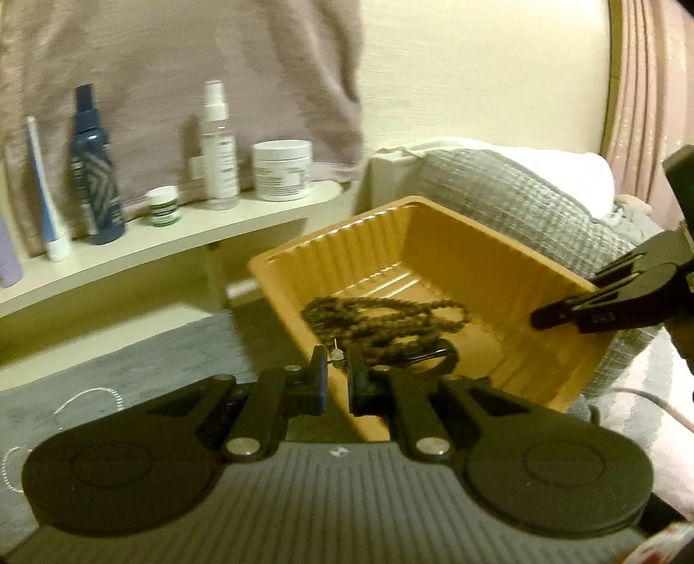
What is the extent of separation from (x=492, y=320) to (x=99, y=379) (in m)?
0.377

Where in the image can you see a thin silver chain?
[86,399]

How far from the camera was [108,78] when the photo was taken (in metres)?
0.206

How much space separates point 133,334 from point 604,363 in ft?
1.698

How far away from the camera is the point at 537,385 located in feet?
0.710

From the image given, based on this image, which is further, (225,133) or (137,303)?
(137,303)

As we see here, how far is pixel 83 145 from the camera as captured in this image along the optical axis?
7.90 inches

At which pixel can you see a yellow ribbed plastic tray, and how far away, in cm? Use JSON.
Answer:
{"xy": [434, 225], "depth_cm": 34.0}

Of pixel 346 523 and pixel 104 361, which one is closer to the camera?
pixel 346 523

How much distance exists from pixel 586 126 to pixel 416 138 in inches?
55.22

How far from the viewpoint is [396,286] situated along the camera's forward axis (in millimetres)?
347

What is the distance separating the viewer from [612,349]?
0.251m

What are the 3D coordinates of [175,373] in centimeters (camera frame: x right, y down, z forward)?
(-14.3, 8.6, 24.7)

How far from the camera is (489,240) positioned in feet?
0.924

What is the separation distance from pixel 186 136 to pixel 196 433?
12.52 inches

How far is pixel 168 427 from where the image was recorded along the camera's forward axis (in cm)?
6.1

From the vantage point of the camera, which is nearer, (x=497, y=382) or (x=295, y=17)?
(x=497, y=382)

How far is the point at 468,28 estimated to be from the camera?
1.596ft

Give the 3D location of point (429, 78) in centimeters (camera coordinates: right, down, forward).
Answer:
(16.6, -36.2, 49.8)
